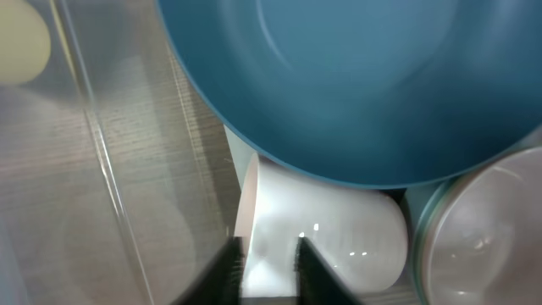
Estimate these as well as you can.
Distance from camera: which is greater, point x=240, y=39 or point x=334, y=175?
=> Point x=240, y=39.
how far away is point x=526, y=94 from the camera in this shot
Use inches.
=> 5.2 inches.
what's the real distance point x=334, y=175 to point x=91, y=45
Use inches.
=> 7.2 inches.
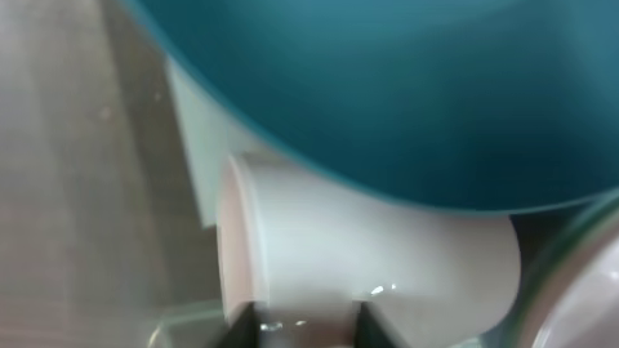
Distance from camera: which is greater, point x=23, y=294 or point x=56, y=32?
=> Point x=23, y=294.
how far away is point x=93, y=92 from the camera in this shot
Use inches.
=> 5.7 inches.
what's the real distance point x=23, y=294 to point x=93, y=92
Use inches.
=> 3.5 inches.
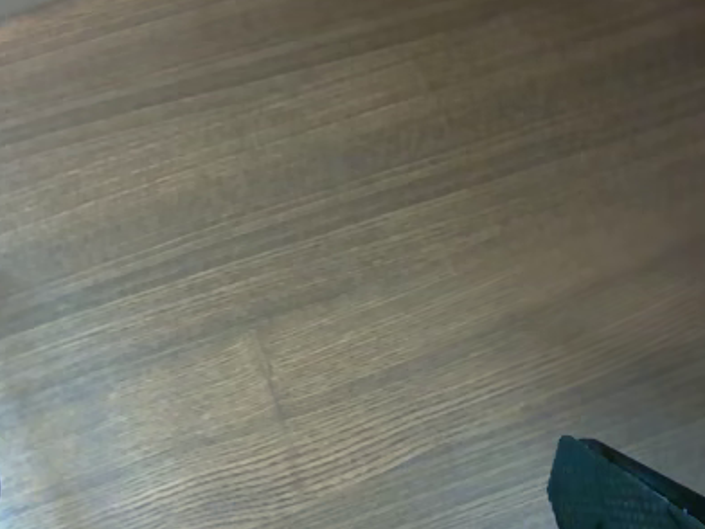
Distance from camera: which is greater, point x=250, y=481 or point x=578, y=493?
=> Point x=250, y=481.
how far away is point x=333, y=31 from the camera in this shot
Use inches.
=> 16.3 inches.
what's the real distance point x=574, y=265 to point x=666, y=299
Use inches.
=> 2.2 inches.
